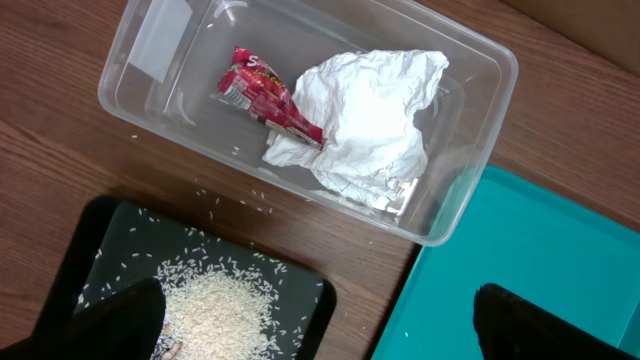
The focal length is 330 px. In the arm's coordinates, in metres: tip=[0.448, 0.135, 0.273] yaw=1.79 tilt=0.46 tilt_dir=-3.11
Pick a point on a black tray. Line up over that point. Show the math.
Black tray: pixel (112, 216)
Going straight down, the gripper lands at: (298, 208)
Gap right in the image ≈ -0.204 m
Gap up in the image ≈ -0.009 m
Image right, in the arm's axes = (cos(yaw), sin(yaw)) = (cos(1.79), sin(1.79)) = (-0.217, 0.976)
Image up, in the arm's axes = (-sin(yaw), cos(yaw)) = (-0.976, -0.217)
Move = gap right × image right + gap up × image up = -0.204 × (-0.217, 0.976) + (-0.009) × (-0.976, -0.217) = (0.053, -0.197) m
Goal = tip + move = (0.448, 0.135) + (0.053, -0.197) = (0.501, -0.062) m
Distance to move = √(0.053² + (-0.197)²) = 0.204 m
Already lined up (within 0.02 m)? 0.204 ≥ 0.02, so no
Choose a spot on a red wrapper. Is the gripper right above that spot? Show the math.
Red wrapper: pixel (252, 86)
Going straight down, the gripper lands at: (298, 208)
Gap right in the image ≈ -0.050 m
Gap up in the image ≈ 0.132 m
Image right, in the arm's axes = (cos(yaw), sin(yaw)) = (cos(1.79), sin(1.79)) = (-0.217, 0.976)
Image up, in the arm's axes = (-sin(yaw), cos(yaw)) = (-0.976, -0.217)
Move = gap right × image right + gap up × image up = -0.050 × (-0.217, 0.976) + 0.132 × (-0.976, -0.217) = (-0.118, -0.077) m
Goal = tip + move = (0.448, 0.135) + (-0.118, -0.077) = (0.330, 0.058) m
Distance to move = √((-0.118)² + (-0.077)²) = 0.141 m
Lined up (within 0.02 m)? 0.141 ≥ 0.02, so no
